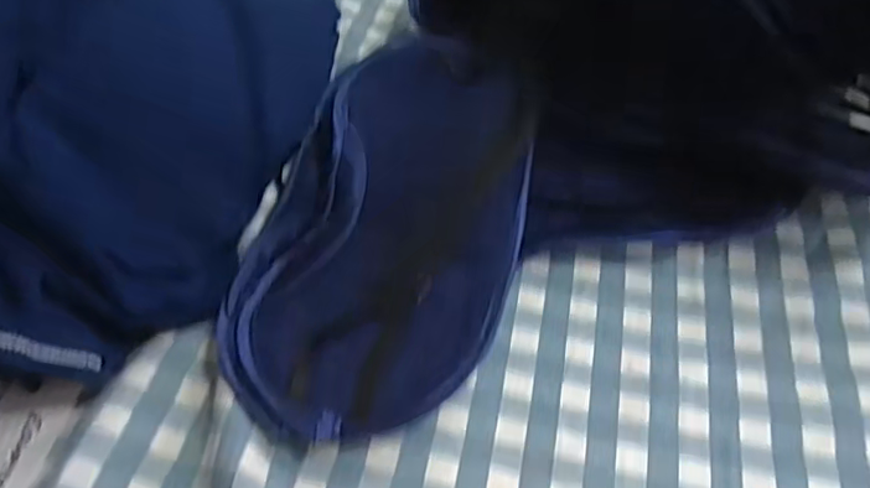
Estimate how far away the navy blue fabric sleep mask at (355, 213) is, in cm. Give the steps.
Opposite edges: (459, 45), (267, 427)
Actual size ≈ 16.6 cm
Size in the image = √((459 - 267)² + (427 - 45)²) = 428 px
Focal length ≈ 700 px
Distance = focal length × actual size / size in the image = 700 × 16.6 / 428 = 27.1 cm
